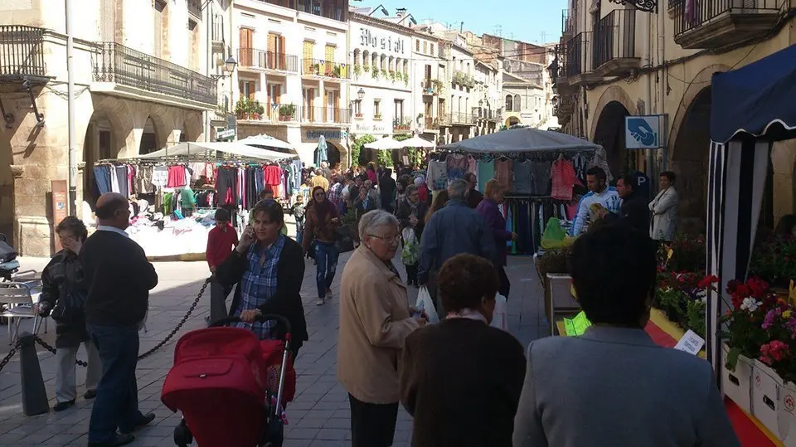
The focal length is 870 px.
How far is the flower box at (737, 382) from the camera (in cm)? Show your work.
Endpoints: (722, 343), (750, 413)
Physical size ≈ 37.7 cm
Size in pixels = sqrt((750 - 722)^2 + (413 - 343)^2) = 75 px
Distance from the camera = focal length * physical size / size in pixels = 870 * 37.7 / 75 = 437.3 cm
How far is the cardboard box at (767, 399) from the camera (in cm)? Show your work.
Endpoints: (755, 360), (779, 438)
Physical size ≈ 37.4 cm
Size in pixels = sqrt((779 - 755)^2 + (438 - 360)^2) = 82 px
Distance from the camera = focal length * physical size / size in pixels = 870 * 37.4 / 82 = 396.8 cm
